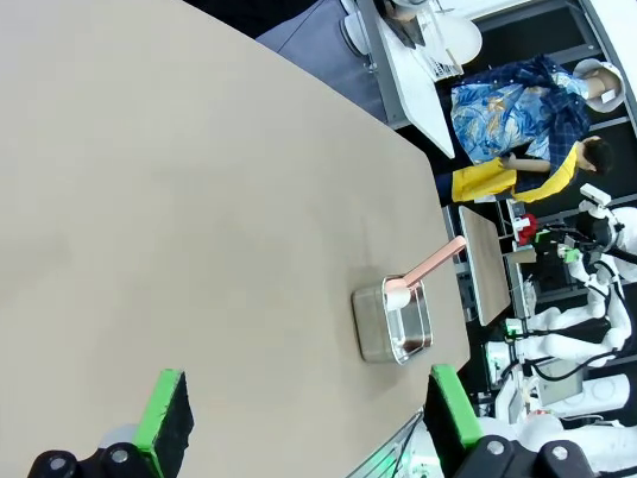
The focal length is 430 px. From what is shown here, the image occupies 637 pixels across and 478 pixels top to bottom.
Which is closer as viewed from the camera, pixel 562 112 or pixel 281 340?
pixel 281 340

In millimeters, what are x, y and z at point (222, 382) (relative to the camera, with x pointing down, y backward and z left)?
(129, -367, 86)

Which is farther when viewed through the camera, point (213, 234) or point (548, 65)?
point (548, 65)

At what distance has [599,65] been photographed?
5.144 feet

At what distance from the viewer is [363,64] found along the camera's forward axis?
12.020ft

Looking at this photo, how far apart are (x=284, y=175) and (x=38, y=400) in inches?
15.34

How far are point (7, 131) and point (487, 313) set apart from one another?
2144 mm

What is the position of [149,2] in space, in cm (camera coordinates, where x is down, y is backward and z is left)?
(-25.8, -39.4, 18.0)

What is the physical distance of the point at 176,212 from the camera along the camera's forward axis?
0.37 meters

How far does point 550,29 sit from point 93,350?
560.0 cm

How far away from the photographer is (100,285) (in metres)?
0.29

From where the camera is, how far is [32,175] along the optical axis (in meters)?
0.26

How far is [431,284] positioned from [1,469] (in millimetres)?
894

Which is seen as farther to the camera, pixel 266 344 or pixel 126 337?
pixel 266 344

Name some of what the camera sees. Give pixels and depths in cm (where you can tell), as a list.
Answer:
- pan (393, 325)
- table (161, 206): 35.8 cm

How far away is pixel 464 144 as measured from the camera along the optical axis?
6.364ft

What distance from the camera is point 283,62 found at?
0.61 m

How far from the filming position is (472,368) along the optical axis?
74.29 inches
